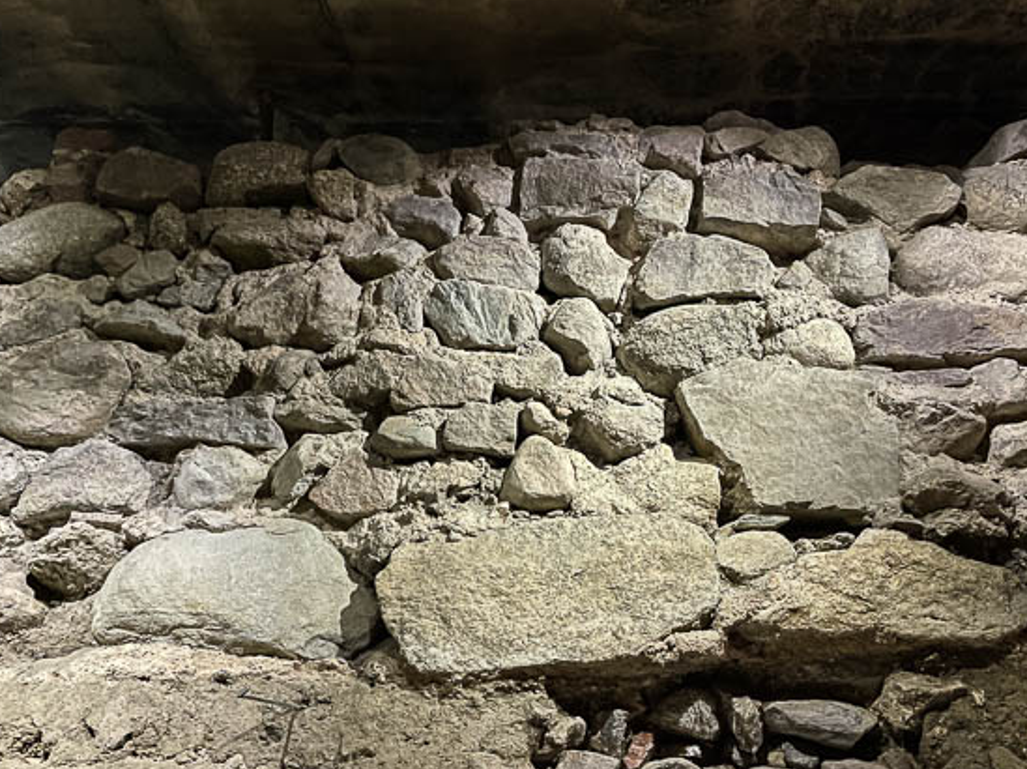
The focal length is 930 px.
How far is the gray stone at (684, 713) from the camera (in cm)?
119.9
